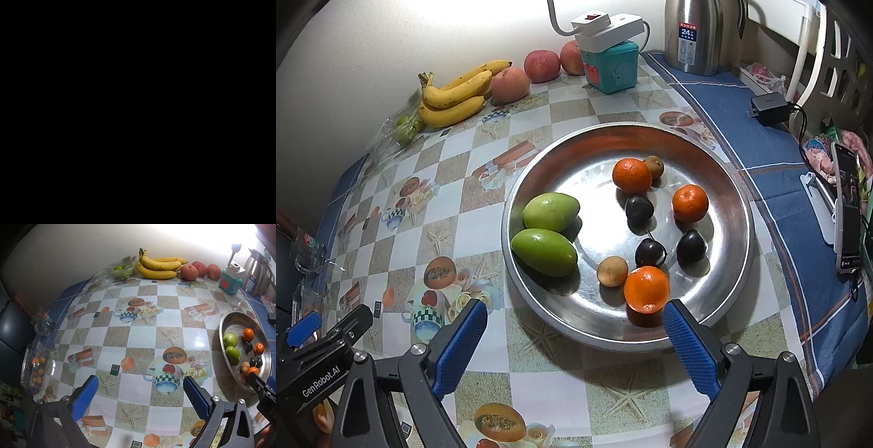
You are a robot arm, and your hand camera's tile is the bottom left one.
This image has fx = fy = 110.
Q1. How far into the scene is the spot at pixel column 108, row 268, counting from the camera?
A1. The depth is 42.4 centimeters.

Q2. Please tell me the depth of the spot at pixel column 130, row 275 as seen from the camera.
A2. Around 38.4 centimeters.

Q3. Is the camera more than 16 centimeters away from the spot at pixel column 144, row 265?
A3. Yep.

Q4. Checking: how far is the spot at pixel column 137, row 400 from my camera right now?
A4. About 19.0 centimeters.

